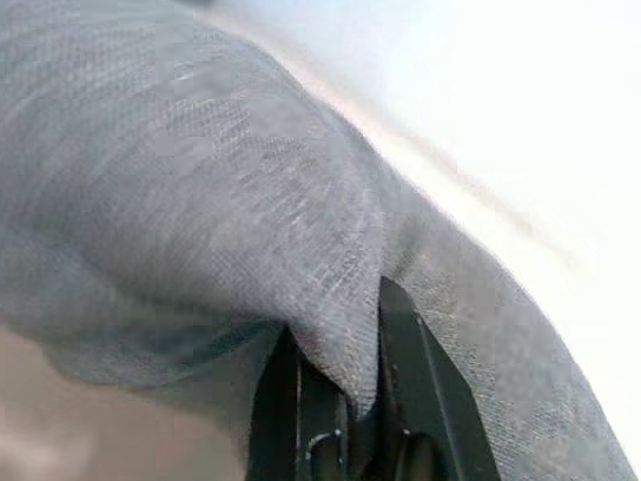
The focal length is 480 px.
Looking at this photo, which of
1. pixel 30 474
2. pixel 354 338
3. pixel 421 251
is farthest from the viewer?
pixel 30 474

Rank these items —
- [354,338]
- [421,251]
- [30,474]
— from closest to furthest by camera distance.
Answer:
1. [354,338]
2. [421,251]
3. [30,474]

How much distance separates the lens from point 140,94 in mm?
83

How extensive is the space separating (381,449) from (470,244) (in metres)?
0.07

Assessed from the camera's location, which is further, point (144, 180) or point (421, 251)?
point (421, 251)

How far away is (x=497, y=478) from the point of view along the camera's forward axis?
0.07 metres

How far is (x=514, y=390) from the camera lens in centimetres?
9.2

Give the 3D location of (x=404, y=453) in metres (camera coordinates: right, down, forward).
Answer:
(0.012, 0.030, 0.069)

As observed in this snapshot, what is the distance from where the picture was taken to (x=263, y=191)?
75mm

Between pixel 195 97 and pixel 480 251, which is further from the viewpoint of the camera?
pixel 480 251

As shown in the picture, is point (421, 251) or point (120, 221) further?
point (421, 251)

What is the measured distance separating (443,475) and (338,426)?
0.01 metres

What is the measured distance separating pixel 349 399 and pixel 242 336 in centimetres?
2.2

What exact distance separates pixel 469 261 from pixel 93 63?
94 millimetres

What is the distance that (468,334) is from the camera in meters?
0.10

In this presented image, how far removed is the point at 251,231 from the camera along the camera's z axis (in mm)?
72

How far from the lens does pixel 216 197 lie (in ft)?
0.24

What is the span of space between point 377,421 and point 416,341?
0.01 meters

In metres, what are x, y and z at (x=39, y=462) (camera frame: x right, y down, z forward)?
(-0.129, 0.101, 0.217)

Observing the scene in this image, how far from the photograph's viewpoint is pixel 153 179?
76 mm

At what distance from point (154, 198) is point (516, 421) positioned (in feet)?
0.24

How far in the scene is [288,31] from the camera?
2.669 feet

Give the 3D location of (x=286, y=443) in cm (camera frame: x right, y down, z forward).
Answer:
(-0.5, 2.7, 6.5)
